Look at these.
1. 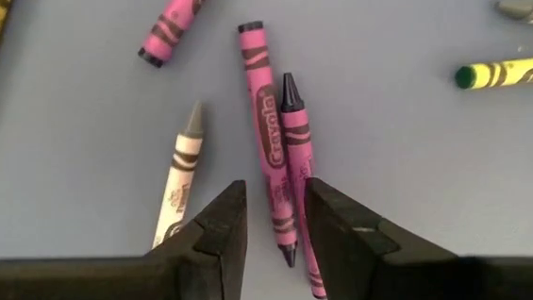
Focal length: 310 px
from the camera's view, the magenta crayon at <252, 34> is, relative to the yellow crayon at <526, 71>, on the left.
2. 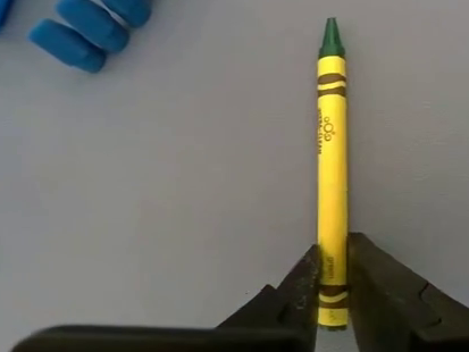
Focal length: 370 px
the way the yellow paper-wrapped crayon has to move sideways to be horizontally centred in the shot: left.
